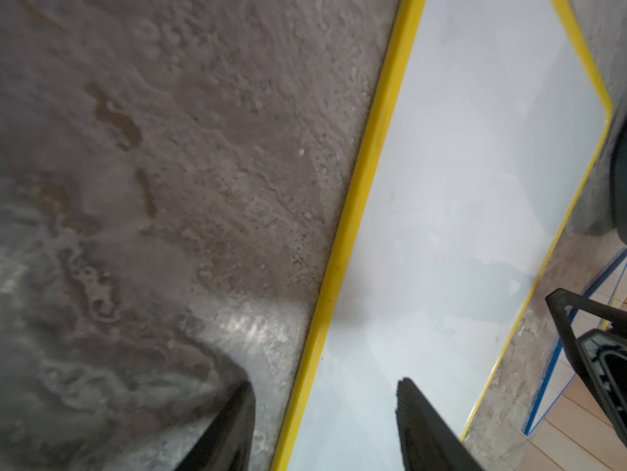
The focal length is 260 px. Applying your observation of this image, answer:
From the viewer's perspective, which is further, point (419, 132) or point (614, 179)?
point (614, 179)

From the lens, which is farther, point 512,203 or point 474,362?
point 474,362

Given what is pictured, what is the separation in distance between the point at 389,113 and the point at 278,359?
90 mm

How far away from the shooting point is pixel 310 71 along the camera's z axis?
2.82 inches

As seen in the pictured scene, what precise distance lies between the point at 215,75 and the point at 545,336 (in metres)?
0.40

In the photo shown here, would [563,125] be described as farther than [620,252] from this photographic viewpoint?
No

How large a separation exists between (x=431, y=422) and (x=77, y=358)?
0.300 feet

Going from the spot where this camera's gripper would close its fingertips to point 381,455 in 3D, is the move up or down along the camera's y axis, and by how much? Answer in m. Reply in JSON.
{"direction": "down", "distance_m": 0.081}

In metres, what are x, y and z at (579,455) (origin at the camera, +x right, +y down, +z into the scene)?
(0.604, 0.464, 0.554)

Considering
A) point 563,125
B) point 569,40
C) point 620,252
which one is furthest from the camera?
point 620,252

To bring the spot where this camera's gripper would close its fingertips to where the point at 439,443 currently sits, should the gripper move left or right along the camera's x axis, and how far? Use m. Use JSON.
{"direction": "right", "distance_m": 0.026}

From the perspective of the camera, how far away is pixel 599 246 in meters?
0.29

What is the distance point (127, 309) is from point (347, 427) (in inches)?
4.78

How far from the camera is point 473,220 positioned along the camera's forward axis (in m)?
0.13

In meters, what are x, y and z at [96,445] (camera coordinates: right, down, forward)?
(-0.061, 0.055, 0.076)

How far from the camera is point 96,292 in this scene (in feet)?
0.21

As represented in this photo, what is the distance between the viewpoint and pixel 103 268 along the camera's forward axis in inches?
2.50

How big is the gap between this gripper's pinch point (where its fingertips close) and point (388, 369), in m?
0.06

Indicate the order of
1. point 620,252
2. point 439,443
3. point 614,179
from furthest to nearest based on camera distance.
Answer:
point 620,252 → point 614,179 → point 439,443

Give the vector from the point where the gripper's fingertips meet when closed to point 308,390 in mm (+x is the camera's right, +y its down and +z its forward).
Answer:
(-7, 9, 16)

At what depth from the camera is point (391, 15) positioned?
0.253 feet

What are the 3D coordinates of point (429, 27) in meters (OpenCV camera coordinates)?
(0.037, -0.061, 0.083)

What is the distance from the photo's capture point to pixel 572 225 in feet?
0.70

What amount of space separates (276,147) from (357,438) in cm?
15.1

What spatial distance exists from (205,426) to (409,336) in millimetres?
98

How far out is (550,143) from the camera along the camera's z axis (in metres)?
0.15

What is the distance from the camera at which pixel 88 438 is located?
7.4 centimetres
